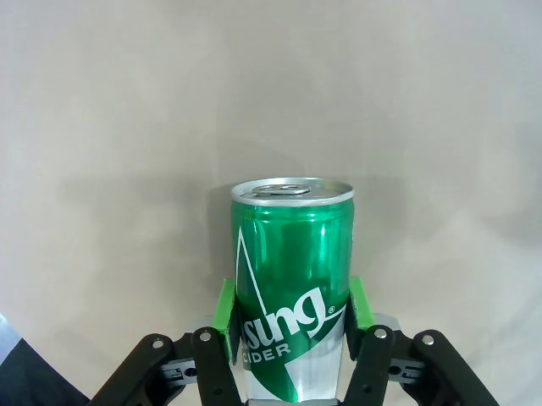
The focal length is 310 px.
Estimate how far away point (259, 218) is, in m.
0.108
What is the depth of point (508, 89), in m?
0.133
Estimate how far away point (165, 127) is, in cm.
14.5
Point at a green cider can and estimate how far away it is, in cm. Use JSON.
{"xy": [292, 223], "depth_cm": 10.6}
